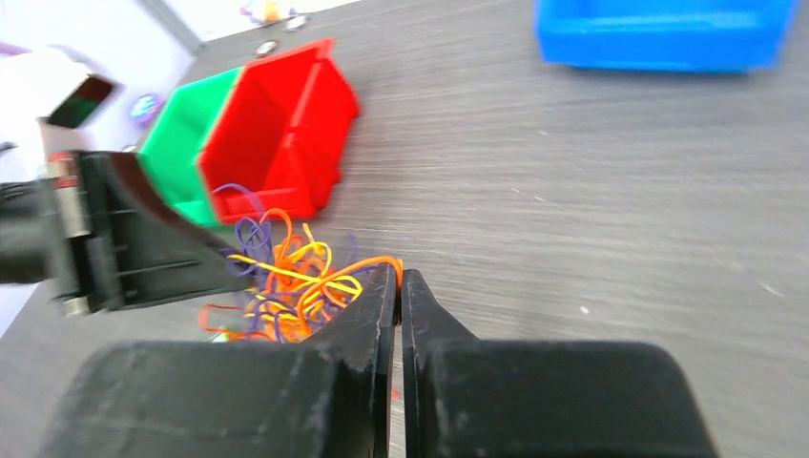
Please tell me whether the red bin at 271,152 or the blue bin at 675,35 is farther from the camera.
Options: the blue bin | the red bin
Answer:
the red bin
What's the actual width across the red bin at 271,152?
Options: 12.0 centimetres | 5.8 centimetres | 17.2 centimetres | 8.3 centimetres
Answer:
17.2 centimetres
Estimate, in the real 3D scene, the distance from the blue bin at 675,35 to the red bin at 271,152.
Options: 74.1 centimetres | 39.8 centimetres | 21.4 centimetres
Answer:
39.8 centimetres
